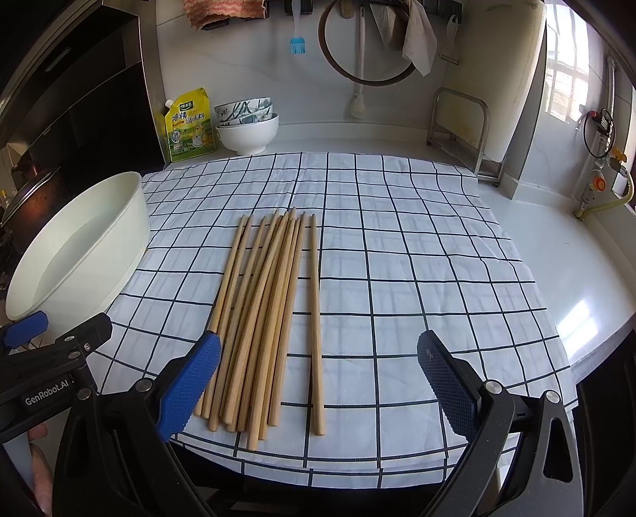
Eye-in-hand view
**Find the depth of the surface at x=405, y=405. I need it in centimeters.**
14 centimeters

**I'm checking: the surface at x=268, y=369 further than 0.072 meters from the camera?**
yep

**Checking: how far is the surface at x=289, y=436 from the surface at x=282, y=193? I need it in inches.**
12 inches

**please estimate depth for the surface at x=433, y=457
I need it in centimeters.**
11 centimeters

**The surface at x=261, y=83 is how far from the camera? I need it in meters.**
0.42 meters

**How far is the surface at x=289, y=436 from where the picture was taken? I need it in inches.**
5 inches

